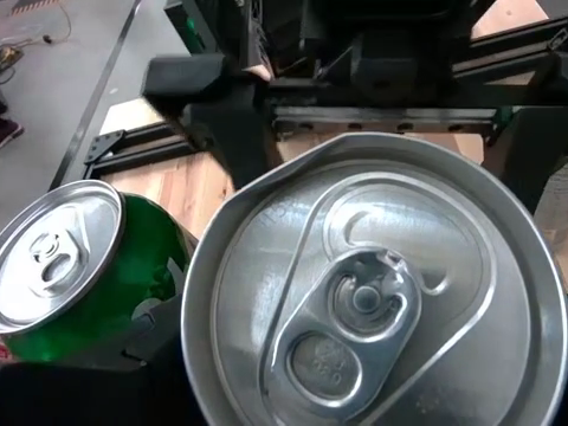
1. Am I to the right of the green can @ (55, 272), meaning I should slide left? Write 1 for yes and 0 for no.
1
